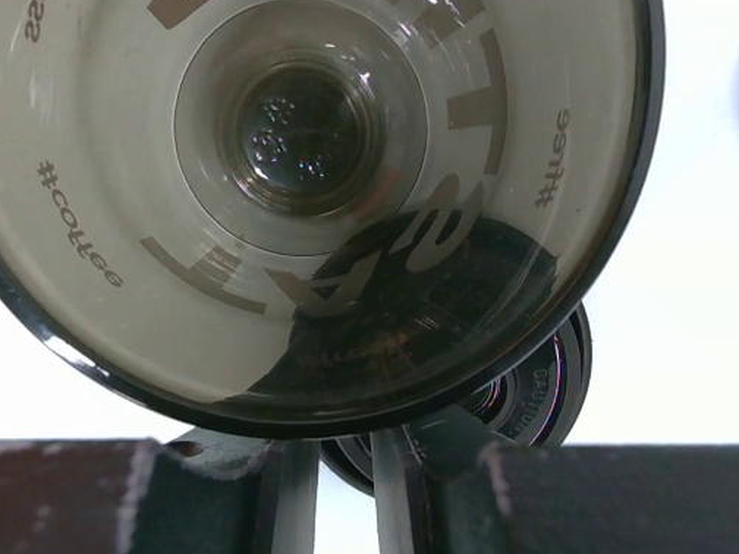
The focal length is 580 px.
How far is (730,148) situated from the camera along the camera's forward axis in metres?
0.17

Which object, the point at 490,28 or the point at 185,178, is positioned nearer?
the point at 490,28

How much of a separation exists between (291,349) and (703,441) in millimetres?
161

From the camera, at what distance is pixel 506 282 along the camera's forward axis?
0.274 feet

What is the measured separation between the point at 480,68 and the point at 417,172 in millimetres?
36

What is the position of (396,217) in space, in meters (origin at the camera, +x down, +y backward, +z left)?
(-0.014, -0.139, -0.006)

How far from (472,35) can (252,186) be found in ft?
0.21

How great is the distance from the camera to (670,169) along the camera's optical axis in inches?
6.74

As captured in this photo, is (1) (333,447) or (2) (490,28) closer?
(2) (490,28)

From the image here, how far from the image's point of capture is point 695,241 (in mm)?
176

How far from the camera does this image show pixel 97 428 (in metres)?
0.17

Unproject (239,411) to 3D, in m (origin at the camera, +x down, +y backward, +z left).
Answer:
(0.016, -0.070, 0.016)

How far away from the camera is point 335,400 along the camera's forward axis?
7.5 centimetres

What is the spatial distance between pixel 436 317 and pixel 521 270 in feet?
0.05

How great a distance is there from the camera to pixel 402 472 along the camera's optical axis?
0.201 ft

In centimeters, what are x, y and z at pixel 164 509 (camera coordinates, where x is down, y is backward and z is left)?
(1.5, -3.6, 1.3)

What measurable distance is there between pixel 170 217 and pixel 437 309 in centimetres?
5.7

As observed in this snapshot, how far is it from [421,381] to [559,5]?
57 millimetres

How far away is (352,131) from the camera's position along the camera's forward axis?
0.470ft

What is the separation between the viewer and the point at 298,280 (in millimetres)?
124

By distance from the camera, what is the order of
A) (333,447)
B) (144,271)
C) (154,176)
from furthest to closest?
(333,447)
(154,176)
(144,271)

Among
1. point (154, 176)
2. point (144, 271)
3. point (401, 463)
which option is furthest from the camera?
point (154, 176)

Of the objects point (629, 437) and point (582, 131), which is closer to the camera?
point (582, 131)
